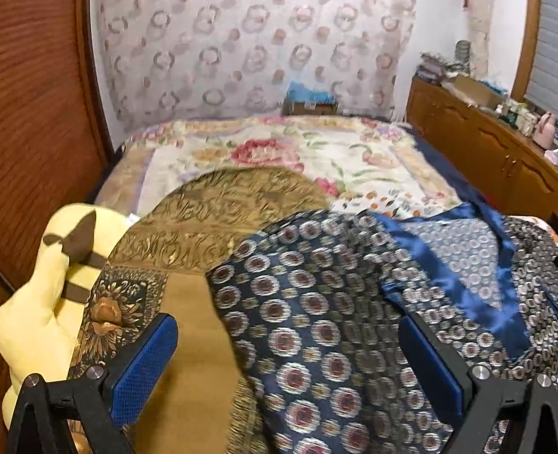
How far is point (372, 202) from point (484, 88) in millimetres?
1382

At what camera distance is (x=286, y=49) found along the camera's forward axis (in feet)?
4.742

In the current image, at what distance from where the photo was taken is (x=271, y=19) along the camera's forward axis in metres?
1.285

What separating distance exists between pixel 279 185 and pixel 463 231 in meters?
0.241

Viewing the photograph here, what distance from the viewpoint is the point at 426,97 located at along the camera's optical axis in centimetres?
153.2

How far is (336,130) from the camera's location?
1.111m

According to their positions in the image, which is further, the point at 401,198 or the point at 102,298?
the point at 401,198

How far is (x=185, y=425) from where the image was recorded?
0.309 ft

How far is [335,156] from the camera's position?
934 millimetres

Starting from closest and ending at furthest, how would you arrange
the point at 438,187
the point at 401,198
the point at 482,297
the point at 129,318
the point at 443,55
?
the point at 129,318 → the point at 482,297 → the point at 401,198 → the point at 438,187 → the point at 443,55

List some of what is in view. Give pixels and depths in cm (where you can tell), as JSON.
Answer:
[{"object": "gold brocade cushion", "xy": [216, 213], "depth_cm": 20.4}, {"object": "blue satin collar", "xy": [463, 295], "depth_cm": 20.9}, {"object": "dark navy satin garment", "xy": [315, 341], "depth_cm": 12.6}, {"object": "yellow plush toy", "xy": [45, 311]}]

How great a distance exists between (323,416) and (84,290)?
1.166 ft

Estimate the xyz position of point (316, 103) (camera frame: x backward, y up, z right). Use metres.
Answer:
(-1.563, 0.799, 0.239)

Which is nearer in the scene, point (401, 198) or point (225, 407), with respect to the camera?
point (225, 407)

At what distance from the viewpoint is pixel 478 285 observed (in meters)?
0.216

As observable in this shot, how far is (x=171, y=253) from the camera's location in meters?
0.175

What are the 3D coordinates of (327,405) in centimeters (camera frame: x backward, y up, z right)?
(-10.1, -8.3, 2.3)

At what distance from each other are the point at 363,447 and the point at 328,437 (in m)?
0.020
